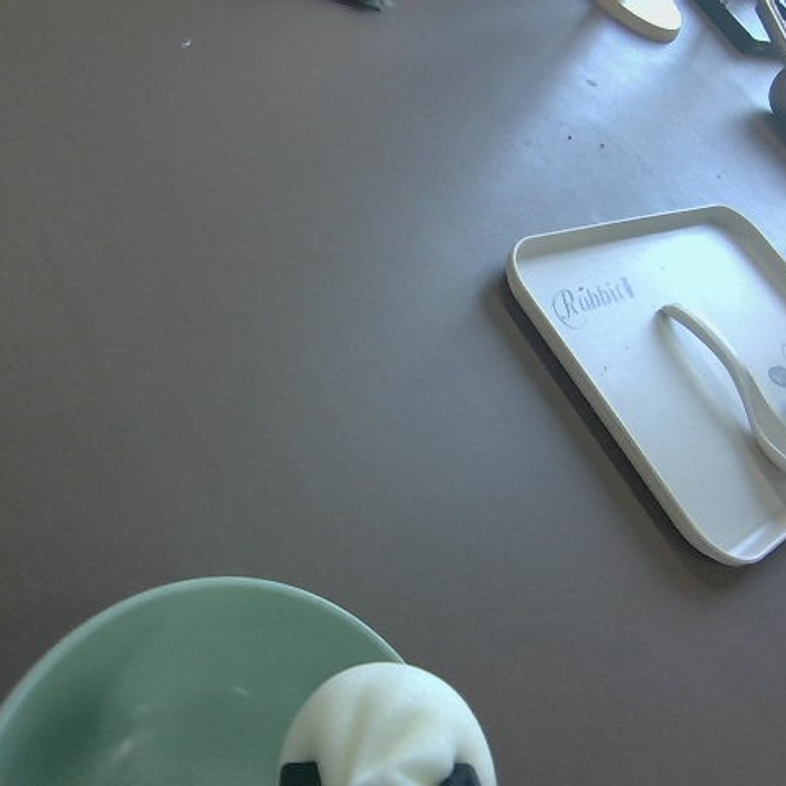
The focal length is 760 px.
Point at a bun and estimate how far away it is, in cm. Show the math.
Pixel: (388, 721)
Edges: (292, 723), (480, 723)
Apparent size = 480 - 292 = 188 px
Real size ~ 3.8 cm
Distance = focal length * real size / apparent size = 760 * 3.8 / 188 = 15.4 cm
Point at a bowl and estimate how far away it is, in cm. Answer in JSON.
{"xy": [144, 696], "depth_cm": 22.9}
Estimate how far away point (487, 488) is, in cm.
35.6
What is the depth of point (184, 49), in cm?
43.5
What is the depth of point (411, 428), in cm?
35.6
